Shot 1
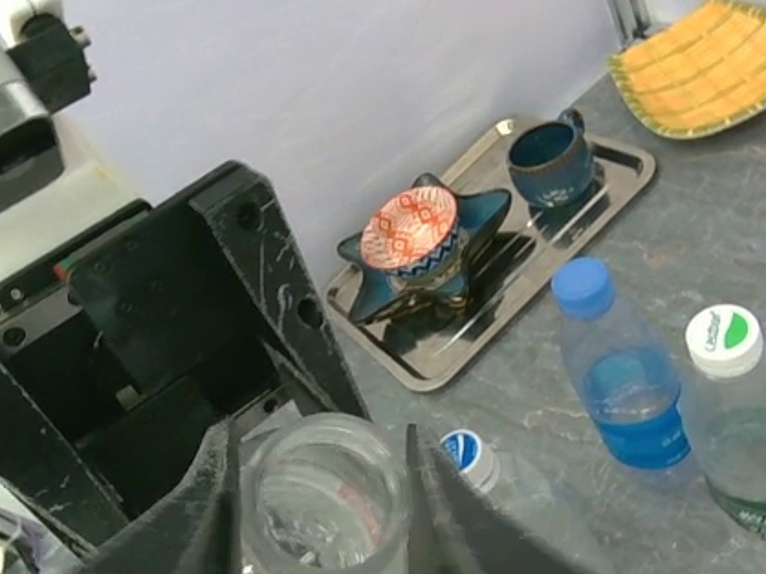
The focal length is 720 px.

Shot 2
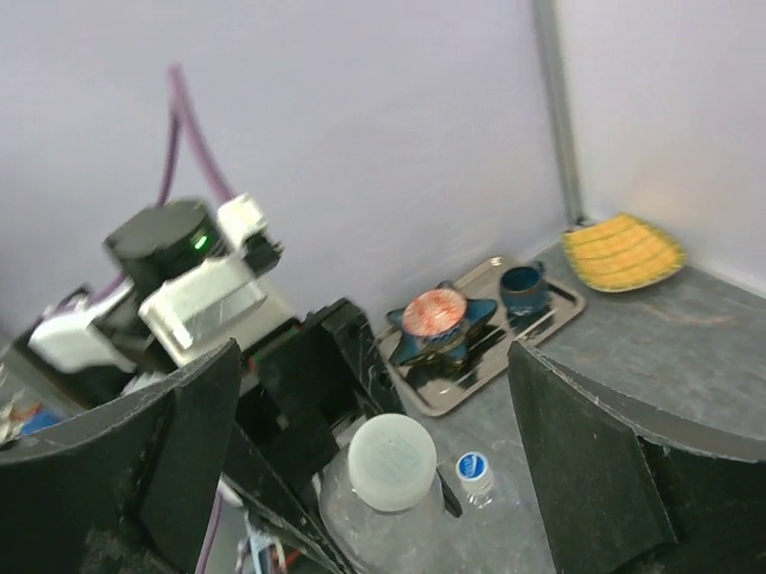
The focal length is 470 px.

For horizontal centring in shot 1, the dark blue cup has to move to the left.
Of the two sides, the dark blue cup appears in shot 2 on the right.
